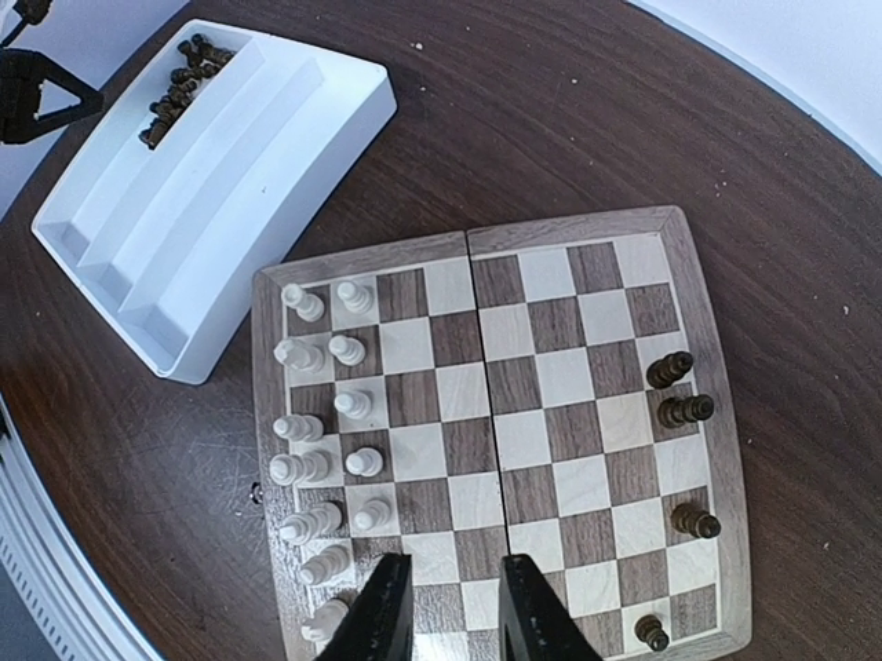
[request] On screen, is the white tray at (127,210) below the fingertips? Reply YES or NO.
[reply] NO.
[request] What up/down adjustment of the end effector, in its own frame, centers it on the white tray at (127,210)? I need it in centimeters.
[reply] 4.7 centimeters up.
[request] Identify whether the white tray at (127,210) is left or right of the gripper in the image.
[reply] Left.
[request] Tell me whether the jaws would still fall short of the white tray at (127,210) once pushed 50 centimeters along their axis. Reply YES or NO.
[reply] NO.
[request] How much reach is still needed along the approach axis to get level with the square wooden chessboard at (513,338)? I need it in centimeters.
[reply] 17.5 centimeters.
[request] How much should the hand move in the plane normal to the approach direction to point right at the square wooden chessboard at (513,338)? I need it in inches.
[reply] 1.4 inches to the right, 0.9 inches down.
